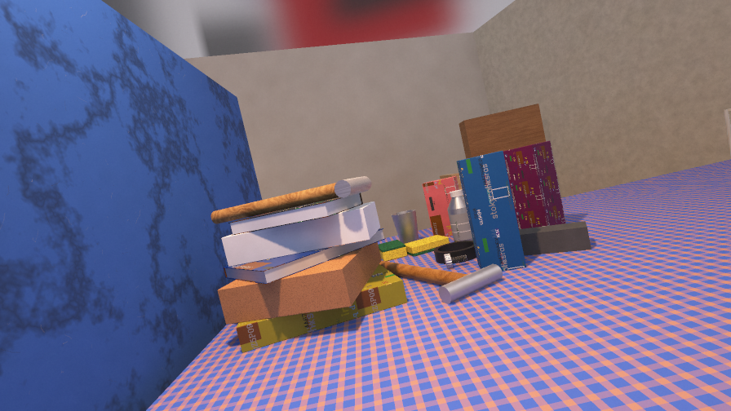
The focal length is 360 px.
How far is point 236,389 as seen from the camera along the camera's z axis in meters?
0.422

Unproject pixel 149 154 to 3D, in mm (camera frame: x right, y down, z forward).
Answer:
(-363, -86, 612)

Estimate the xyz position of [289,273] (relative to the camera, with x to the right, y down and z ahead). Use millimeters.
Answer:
(-111, 99, 529)

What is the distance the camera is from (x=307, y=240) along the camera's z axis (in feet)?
1.908

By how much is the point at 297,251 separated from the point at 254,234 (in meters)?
0.077

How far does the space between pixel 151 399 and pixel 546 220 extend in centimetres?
73.6

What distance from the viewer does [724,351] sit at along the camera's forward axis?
0.299 meters

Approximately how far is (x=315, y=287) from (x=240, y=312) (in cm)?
12.7

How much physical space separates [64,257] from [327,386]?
31.9 cm

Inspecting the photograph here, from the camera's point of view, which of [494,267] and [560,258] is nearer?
[494,267]

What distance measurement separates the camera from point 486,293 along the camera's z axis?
54.1cm

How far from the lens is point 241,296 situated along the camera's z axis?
1.757 ft

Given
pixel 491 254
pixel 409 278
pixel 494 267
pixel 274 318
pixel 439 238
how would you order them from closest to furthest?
pixel 274 318, pixel 494 267, pixel 491 254, pixel 409 278, pixel 439 238

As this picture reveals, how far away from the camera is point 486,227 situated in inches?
24.41

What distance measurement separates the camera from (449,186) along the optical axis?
3.304 feet

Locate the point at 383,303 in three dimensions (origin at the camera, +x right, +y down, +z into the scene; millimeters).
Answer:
(27, 153, 567)

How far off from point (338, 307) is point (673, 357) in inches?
14.06

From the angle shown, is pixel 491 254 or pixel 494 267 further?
pixel 491 254

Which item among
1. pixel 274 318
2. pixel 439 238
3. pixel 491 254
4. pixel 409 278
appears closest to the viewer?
pixel 274 318

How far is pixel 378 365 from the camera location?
15.82 inches

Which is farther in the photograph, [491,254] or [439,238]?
[439,238]

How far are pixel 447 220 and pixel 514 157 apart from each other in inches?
12.00

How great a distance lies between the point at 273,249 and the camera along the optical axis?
59.4 cm
